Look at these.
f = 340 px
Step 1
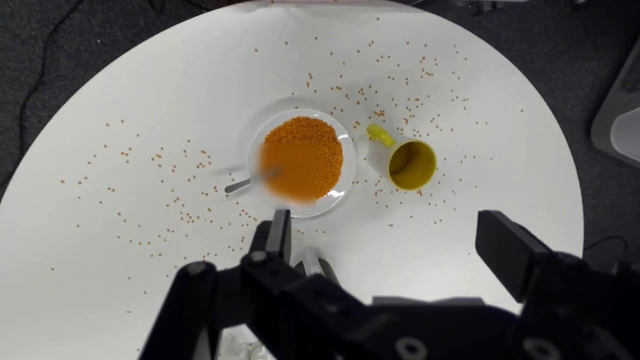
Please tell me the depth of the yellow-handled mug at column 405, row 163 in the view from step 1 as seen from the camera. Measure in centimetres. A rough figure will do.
61 cm, roughly.
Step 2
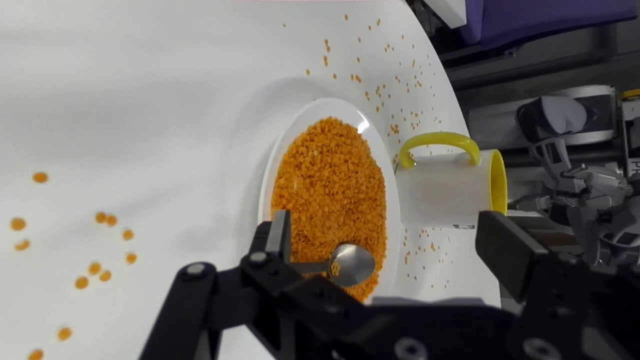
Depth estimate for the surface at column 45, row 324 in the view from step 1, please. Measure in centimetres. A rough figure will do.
The camera is 58 cm from the surface at column 45, row 324 in the view from step 1.
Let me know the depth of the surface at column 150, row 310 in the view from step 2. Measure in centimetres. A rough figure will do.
Its depth is about 16 cm.
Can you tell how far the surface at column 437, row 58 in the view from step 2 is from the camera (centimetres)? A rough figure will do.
Its depth is about 52 cm.
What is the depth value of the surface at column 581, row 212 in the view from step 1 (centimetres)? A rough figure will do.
Roughly 75 cm.
